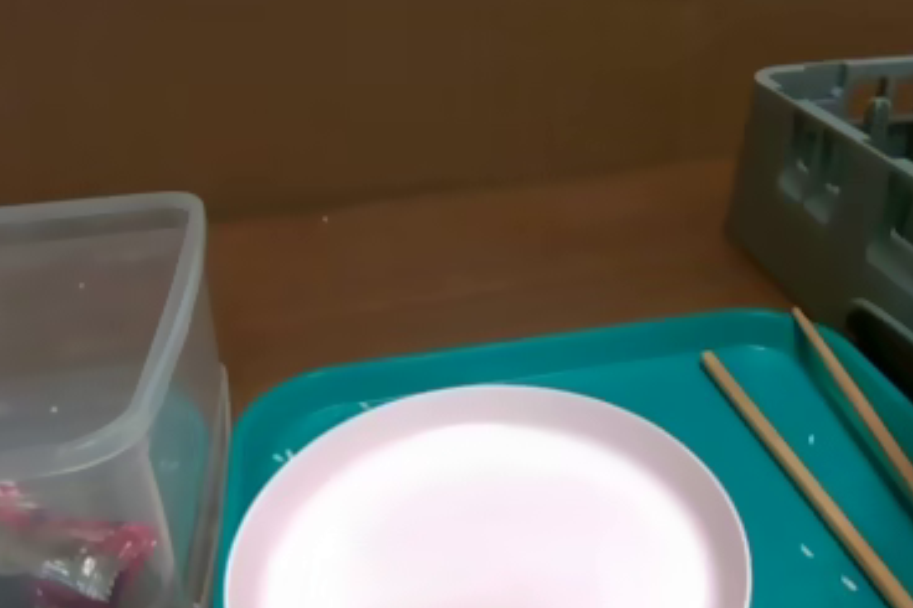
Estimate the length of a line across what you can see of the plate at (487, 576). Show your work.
True size: about 18.0 cm
Opposite edges: (224, 589), (750, 589)
Size in the image = 750 - 224 = 526 px
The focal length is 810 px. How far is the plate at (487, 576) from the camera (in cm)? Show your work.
Depth = focal length * true size / size in the image = 810 * 18.0 / 526 = 27.7 cm
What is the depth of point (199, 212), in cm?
33.5
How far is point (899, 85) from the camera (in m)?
0.539
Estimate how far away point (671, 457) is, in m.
0.327
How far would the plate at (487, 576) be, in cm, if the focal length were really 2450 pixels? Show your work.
Depth = focal length * true size / size in the image = 2450 * 18.0 / 526 = 83.8 cm
